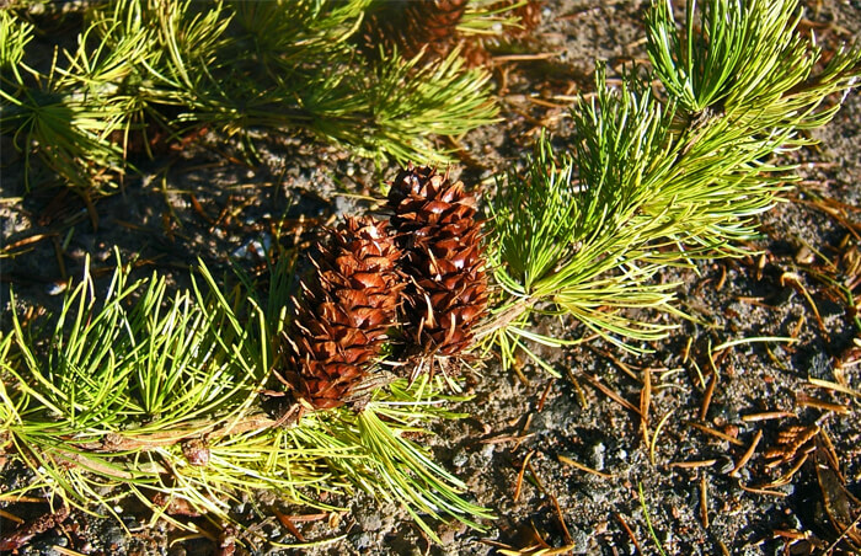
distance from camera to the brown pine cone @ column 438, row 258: 24 cm
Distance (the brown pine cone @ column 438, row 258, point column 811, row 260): 14 cm
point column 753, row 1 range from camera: 25 cm
